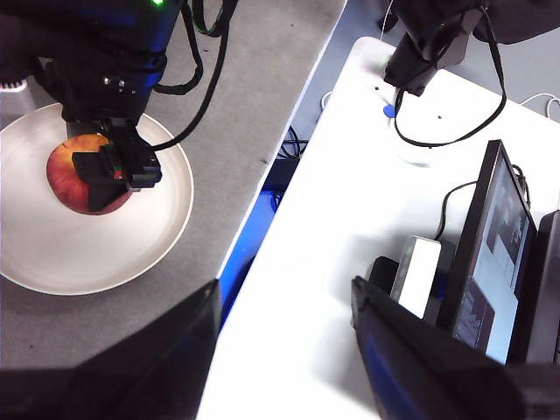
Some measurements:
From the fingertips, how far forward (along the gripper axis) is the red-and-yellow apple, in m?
About 0.221 metres.

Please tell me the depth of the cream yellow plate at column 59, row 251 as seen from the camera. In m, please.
About 0.378 metres.

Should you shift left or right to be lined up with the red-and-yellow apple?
Left.

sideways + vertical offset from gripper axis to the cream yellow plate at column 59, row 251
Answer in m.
Left: 0.215 metres, down: 0.097 metres.

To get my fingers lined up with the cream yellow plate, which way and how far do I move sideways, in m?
Left: 0.215 metres.

